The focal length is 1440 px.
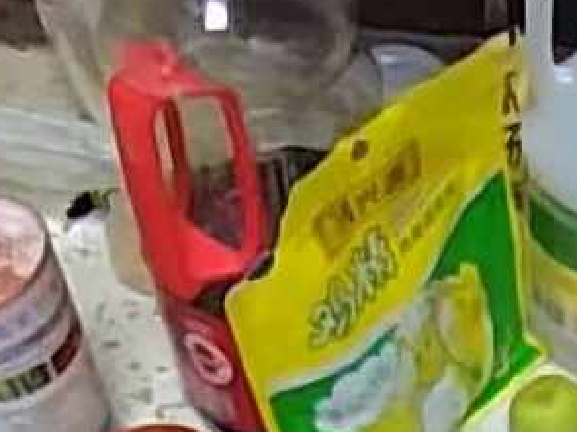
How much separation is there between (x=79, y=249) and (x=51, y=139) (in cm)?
6.5

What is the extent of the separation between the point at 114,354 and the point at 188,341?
9.6cm

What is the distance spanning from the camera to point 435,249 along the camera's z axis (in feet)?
1.734

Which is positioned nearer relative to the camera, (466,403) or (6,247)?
(6,247)

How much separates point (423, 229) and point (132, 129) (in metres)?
0.117

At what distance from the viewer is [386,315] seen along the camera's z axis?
20.35 inches

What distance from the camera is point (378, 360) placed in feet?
1.713

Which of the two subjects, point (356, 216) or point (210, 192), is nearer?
point (356, 216)

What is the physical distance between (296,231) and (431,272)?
7.9cm

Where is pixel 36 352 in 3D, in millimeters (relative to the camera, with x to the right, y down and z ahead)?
(-88, 48, 511)

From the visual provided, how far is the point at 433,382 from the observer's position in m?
0.553

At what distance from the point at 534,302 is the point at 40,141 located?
8.83 inches

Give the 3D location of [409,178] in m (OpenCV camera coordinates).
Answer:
(0.043, -0.013, 0.510)

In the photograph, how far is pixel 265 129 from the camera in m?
0.548

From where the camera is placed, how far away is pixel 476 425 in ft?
1.929

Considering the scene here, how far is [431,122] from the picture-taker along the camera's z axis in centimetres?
50.5

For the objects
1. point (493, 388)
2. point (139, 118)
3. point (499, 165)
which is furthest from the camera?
point (493, 388)

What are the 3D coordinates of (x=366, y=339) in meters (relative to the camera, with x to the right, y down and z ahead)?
(0.028, 0.044, 0.514)

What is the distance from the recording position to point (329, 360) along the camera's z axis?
1.649 ft

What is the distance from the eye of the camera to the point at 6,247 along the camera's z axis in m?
0.506

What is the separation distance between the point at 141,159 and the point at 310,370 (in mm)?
93

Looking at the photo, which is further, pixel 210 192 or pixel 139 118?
pixel 210 192

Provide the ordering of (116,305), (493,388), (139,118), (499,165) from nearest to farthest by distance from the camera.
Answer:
1. (139,118)
2. (499,165)
3. (493,388)
4. (116,305)
